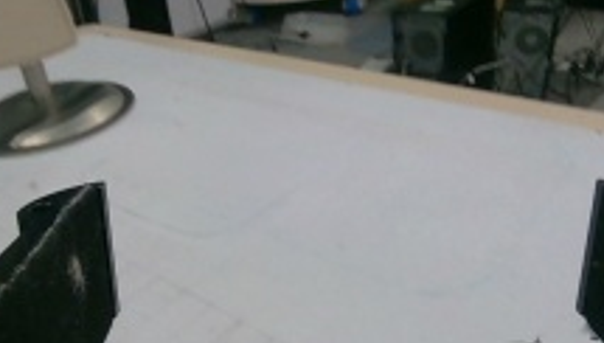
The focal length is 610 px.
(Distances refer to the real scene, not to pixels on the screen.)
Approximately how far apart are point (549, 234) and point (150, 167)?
0.837 feet

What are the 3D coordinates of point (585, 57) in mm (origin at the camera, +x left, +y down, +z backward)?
(-936, -375, -2057)

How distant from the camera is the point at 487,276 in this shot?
11.36 inches

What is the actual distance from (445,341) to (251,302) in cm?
9.0

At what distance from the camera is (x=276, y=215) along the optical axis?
0.351m

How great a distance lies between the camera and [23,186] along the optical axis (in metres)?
0.411

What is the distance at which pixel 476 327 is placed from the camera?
0.261 m

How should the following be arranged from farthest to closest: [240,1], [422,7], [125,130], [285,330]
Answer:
[240,1]
[422,7]
[125,130]
[285,330]

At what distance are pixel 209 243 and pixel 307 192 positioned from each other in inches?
2.80

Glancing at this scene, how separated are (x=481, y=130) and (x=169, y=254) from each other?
22.6cm

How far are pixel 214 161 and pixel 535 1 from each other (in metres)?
1.529

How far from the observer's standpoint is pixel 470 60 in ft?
6.147

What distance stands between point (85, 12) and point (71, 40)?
1.098 metres

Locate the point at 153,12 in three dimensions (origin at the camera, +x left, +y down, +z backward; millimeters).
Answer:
(384, -407, -1571)

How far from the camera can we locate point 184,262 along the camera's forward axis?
320mm

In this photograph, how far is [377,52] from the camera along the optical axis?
2.600m

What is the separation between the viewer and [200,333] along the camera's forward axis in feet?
0.893

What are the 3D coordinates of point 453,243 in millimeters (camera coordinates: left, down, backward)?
(-77, 37, -314)

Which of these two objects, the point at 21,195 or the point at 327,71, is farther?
the point at 327,71

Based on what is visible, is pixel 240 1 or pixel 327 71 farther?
pixel 240 1

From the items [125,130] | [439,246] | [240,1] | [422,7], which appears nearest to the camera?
[439,246]

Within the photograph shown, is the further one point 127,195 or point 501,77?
point 501,77

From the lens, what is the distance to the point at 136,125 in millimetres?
484
